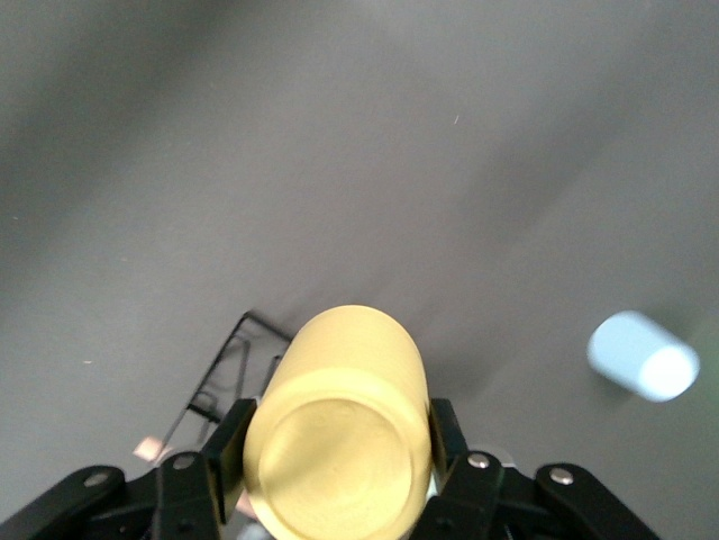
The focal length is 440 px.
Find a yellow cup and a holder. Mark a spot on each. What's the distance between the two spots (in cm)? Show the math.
Yellow cup: pixel (338, 434), depth: about 12.8 cm
Holder: pixel (231, 372), depth: about 49.6 cm
Difference in the image plane: about 15.8 cm
Depth difference = 49.6 - 12.8 = 36.8 cm
Distance = sqrt(difference in the image plane^2 + depth difference^2) = sqrt(15.8^2 + 36.8^2) = 40.0 cm
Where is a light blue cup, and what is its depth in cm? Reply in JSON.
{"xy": [642, 357], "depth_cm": 44.5}
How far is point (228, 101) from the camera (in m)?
0.43
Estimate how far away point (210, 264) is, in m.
0.47
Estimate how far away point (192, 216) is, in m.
0.46
